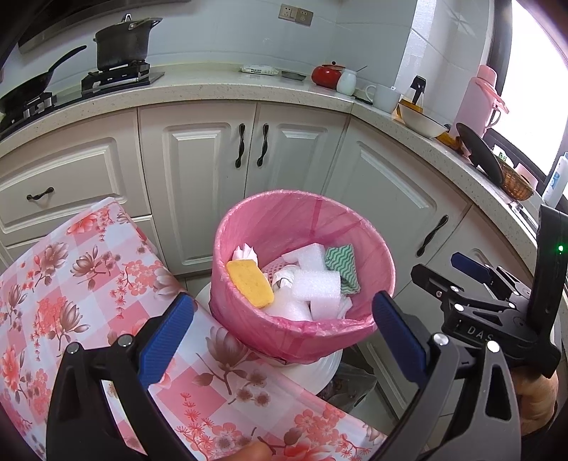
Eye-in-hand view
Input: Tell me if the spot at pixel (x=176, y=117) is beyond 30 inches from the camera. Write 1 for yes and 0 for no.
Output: 0
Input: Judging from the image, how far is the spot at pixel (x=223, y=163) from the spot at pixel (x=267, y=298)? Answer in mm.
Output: approximately 431 millimeters
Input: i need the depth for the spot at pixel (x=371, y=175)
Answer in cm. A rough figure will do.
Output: approximately 58 centimeters
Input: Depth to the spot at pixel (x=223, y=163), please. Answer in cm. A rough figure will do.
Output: approximately 56 centimeters
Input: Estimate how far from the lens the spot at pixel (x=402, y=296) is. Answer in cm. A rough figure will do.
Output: approximately 53 centimeters
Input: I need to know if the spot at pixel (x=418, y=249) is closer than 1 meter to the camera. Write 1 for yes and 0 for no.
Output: 1
